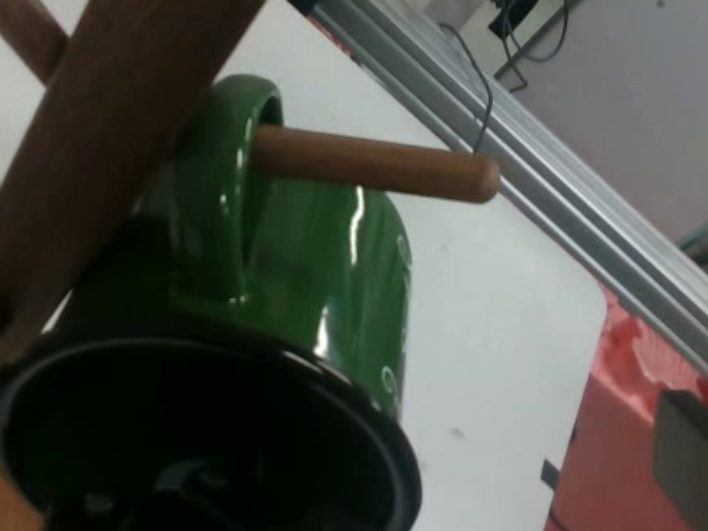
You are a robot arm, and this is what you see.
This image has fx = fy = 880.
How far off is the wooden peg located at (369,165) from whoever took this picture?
15.9 centimeters.
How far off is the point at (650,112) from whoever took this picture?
105.5 centimeters.
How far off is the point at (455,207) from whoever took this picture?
67.0 centimeters.
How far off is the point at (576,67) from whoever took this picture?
106.0 centimeters.
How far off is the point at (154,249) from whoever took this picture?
17.5 centimeters.
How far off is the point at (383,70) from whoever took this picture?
90.6 centimeters.
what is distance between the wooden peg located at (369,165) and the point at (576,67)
96.3 centimeters.
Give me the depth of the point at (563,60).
106.2 centimeters.
